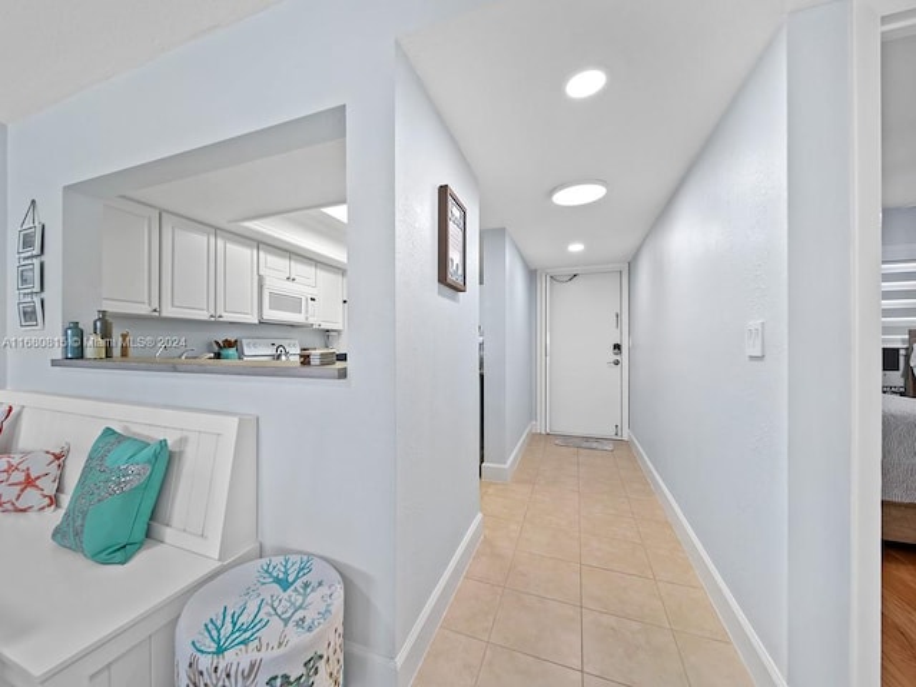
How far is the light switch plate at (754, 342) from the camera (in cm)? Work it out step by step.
Endpoints: (754, 320), (754, 359)
Actual span ≈ 13.2 cm
Span in the image = 359 - 320 = 39 px
Focal length ≈ 350 px
Distance = focal length × actual span / span in the image = 350 × 13.2 / 39 = 118.5 cm
